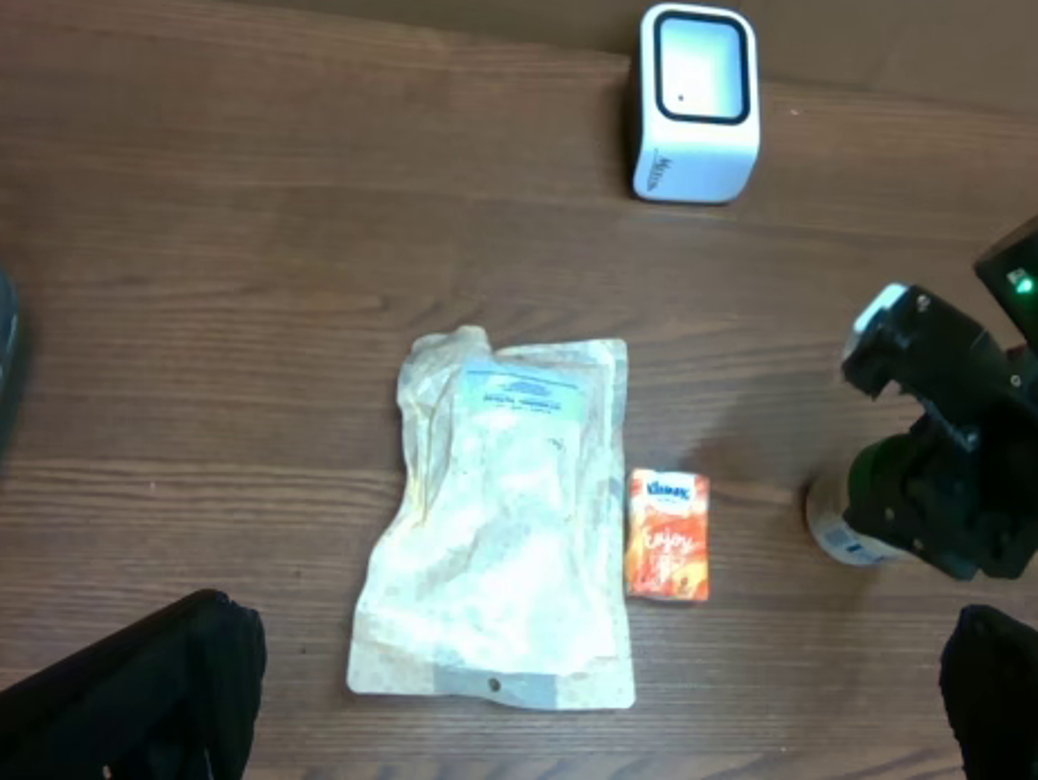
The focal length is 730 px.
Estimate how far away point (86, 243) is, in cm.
46.7
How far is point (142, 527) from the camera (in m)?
0.409
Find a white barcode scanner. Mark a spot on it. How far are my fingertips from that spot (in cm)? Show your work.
Where the fingertips would meet: pixel (588, 635), depth ≈ 9.5 cm
White barcode scanner: pixel (695, 68), depth ≈ 52.7 cm
Forward = object depth - fingertip depth = 52.7 - 9.5 = 43.2 cm
Right of the fingertips ≈ 7.3 cm
Down from the fingertips ≈ -25.8 cm
Distance = √(forward² + right² + down²) = √(43.2² + 7.3² + (-25.8)²) = 50.8 cm
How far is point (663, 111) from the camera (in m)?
0.518
